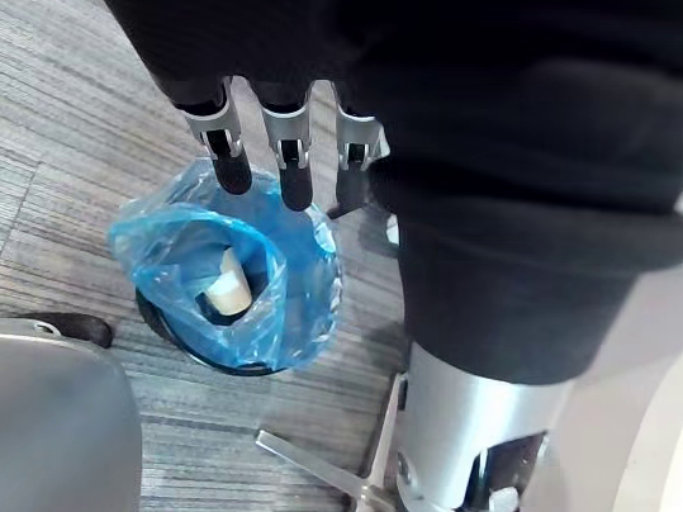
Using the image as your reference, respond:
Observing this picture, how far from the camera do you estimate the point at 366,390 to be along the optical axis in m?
0.761

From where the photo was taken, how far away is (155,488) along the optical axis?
22.88 inches

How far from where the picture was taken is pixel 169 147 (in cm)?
59.2

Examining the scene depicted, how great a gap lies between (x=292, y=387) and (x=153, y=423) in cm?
21.3

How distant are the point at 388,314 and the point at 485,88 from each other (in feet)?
2.546

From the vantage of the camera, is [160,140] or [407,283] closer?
[407,283]

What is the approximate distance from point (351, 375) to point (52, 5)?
730 mm

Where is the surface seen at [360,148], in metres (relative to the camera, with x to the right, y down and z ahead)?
(0.007, -0.040, 0.141)

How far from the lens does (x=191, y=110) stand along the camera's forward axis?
128mm

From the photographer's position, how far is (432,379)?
62 millimetres

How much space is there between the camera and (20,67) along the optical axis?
52.1cm

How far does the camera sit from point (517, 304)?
0.052m

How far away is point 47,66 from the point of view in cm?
53.4

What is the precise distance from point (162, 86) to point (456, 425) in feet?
0.331

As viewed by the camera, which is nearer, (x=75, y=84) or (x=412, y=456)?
(x=412, y=456)

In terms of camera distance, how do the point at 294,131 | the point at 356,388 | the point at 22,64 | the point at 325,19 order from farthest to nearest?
the point at 356,388 → the point at 22,64 → the point at 294,131 → the point at 325,19

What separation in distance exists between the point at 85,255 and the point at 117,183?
0.107m

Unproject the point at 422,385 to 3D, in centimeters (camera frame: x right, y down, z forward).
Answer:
(1.4, 2.2, 6.6)

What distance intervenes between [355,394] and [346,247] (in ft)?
0.945

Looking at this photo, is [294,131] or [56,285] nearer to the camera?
[294,131]

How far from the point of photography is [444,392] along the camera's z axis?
61 millimetres

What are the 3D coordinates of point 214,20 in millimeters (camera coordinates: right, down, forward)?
(-21, -39, 65)

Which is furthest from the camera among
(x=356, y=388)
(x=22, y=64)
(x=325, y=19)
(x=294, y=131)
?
(x=356, y=388)
